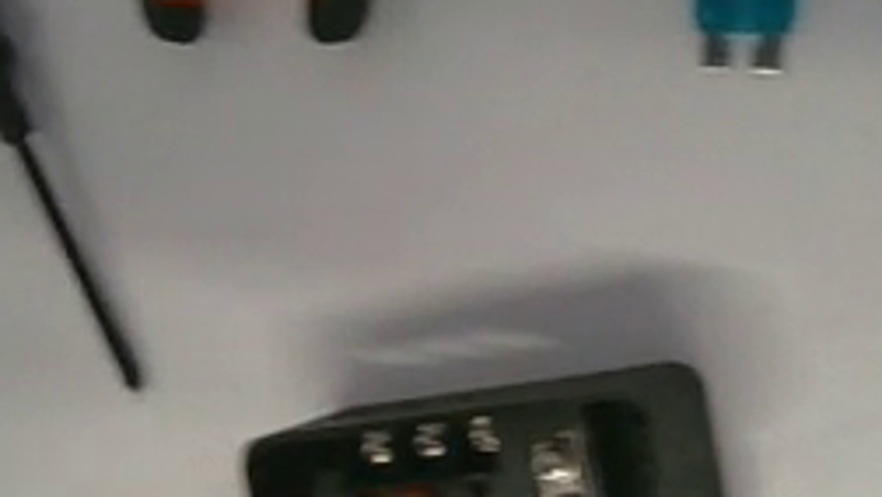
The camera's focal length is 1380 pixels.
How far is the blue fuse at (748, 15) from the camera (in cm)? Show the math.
Actual size ≈ 1.8 cm
Endpoints: (698, 15), (796, 15)
Size in the image = 796 - 698 = 98 px
Distance from the camera = focal length * actual size / size in the image = 1380 * 1.8 / 98 = 25.3 cm
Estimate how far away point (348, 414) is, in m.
0.280
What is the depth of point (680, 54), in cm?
25.2
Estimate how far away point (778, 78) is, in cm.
24.4
